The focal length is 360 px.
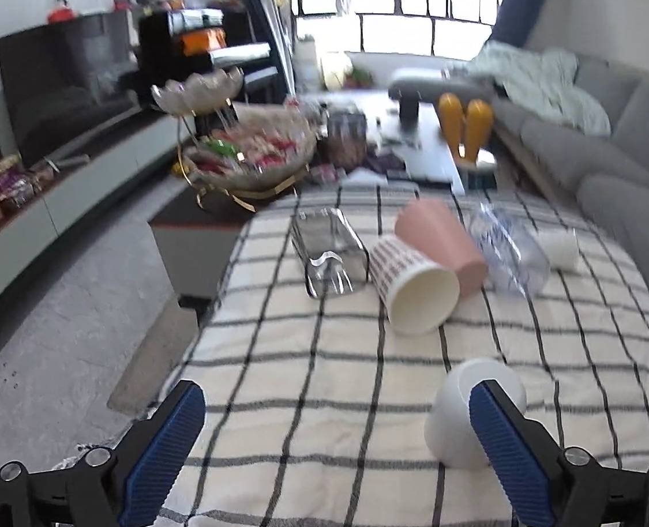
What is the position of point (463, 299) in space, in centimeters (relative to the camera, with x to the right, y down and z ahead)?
(14.9, 3.7, 35.9)

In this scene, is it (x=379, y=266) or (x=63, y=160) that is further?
(x=63, y=160)

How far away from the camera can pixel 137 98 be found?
1.950 metres

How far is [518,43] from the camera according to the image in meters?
2.456

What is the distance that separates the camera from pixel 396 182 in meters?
0.790

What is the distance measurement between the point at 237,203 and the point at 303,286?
429 mm

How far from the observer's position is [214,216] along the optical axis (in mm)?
714

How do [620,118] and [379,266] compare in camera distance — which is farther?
[620,118]

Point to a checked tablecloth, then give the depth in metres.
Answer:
(341, 473), 0.221 metres

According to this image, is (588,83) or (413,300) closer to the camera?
(413,300)

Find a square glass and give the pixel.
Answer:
[326, 253]

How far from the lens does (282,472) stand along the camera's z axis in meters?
0.222

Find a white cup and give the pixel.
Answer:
(457, 415)

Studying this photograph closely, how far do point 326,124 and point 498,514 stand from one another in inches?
35.18

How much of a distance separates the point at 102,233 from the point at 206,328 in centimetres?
158.4

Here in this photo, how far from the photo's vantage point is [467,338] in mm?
317

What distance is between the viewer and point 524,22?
230.3cm

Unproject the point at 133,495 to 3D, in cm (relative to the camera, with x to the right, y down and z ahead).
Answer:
(-4.1, 4.8, 5.5)

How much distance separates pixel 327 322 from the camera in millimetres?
341

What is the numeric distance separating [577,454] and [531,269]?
0.308m
